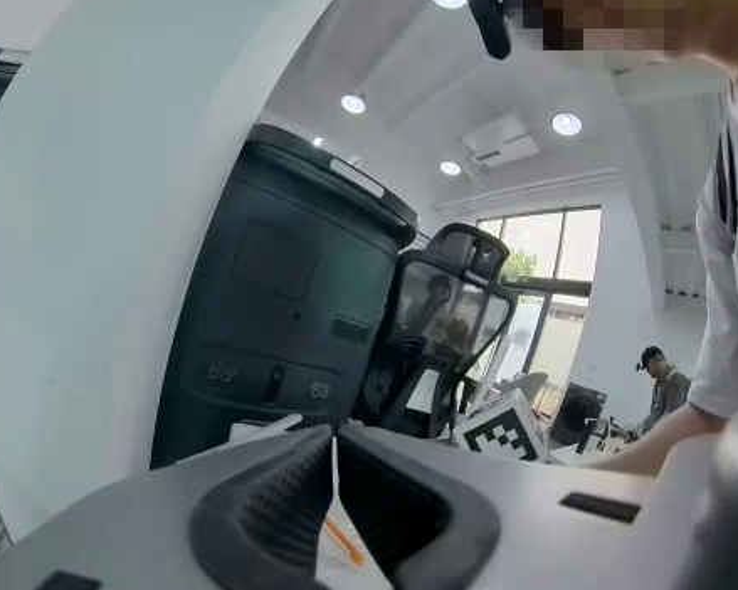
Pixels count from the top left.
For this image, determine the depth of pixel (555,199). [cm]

478.5 centimeters.

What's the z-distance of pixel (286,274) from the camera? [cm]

47.2 centimeters.

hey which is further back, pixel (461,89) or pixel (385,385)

Pixel (461,89).

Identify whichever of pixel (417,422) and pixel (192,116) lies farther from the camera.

Pixel (417,422).

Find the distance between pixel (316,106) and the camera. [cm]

478.8 centimeters.

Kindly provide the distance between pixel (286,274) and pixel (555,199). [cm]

633.0 centimeters.

